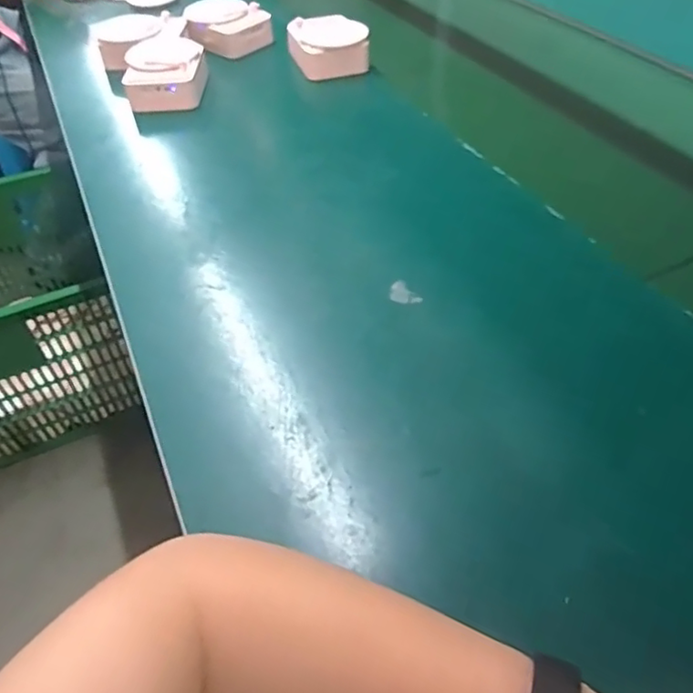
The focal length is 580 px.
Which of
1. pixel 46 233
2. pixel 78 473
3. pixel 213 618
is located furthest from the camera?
pixel 46 233

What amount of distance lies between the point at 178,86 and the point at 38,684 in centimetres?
72.0

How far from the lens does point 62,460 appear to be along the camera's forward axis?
1305mm

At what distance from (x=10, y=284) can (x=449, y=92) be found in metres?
1.227

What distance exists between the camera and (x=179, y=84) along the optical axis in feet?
2.487

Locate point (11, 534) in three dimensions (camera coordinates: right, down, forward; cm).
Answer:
(-71.8, 39.7, 126.8)

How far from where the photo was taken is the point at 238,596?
32.0cm

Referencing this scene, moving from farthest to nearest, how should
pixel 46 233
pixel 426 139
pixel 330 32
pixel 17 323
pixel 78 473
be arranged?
1. pixel 46 233
2. pixel 78 473
3. pixel 17 323
4. pixel 330 32
5. pixel 426 139

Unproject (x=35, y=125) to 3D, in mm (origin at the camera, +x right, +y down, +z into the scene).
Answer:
(-767, -547, 1376)

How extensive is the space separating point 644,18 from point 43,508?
73.48 inches

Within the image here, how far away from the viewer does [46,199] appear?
4.742 ft

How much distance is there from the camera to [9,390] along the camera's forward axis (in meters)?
1.147

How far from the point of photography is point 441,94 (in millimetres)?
1404

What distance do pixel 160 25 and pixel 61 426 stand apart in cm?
85.7

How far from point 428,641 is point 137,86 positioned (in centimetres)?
75.2

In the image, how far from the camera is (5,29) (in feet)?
4.555

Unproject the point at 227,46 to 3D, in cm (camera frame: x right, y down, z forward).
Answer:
(-19.1, -48.1, 89.0)

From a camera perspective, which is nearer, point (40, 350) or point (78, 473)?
point (40, 350)

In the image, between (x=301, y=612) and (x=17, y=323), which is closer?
(x=301, y=612)

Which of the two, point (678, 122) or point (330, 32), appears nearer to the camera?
point (330, 32)

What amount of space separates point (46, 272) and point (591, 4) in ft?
5.374

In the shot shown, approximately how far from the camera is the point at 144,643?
270mm

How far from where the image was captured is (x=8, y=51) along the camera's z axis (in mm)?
1386
